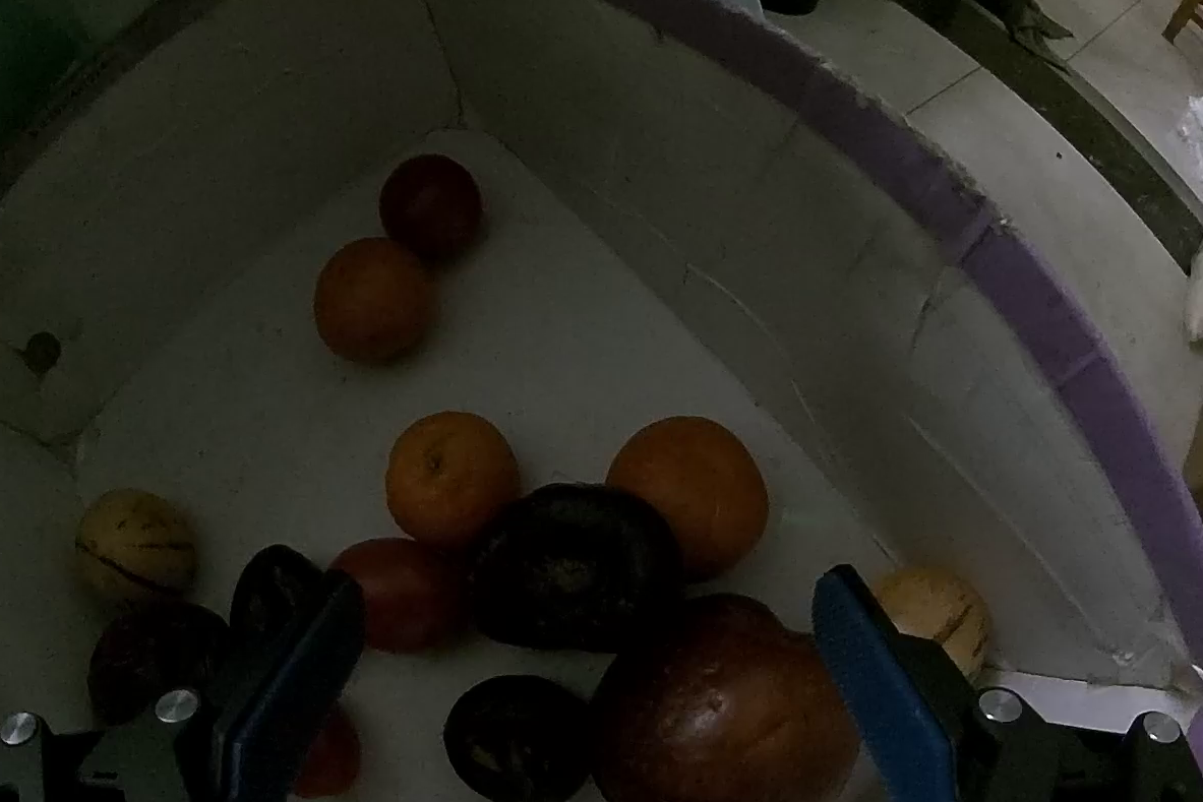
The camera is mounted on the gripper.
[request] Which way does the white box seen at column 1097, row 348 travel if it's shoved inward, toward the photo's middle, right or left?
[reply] Left
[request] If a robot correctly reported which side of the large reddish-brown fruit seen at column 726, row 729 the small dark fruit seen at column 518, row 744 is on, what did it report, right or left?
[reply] Left
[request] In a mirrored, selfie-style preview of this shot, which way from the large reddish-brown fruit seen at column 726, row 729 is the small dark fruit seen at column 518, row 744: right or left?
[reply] Right
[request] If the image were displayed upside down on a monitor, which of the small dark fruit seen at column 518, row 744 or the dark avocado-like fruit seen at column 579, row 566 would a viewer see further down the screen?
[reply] The dark avocado-like fruit
